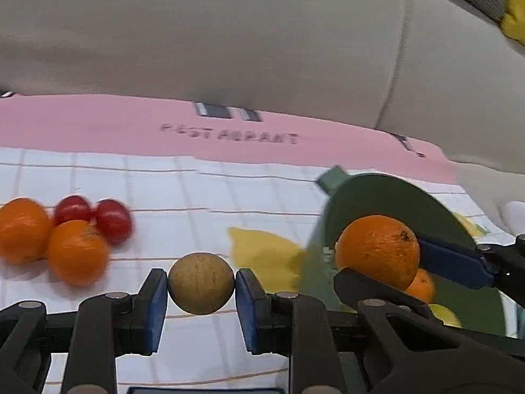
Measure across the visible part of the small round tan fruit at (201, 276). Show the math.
Physical size ≈ 2.4 cm
Edge pixels: (201, 252), (201, 315)
Apparent size = 315 - 252 = 63 px
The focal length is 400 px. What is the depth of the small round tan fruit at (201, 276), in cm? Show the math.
Distance = focal length × physical size / apparent size = 400 × 2.4 / 63 = 15.2 cm
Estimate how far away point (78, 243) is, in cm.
24.6
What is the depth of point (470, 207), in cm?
51.3
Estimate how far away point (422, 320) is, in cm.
8.3
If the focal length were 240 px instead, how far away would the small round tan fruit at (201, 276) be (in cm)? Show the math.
Distance = focal length × physical size / apparent size = 240 × 2.4 / 63 = 9.1 cm
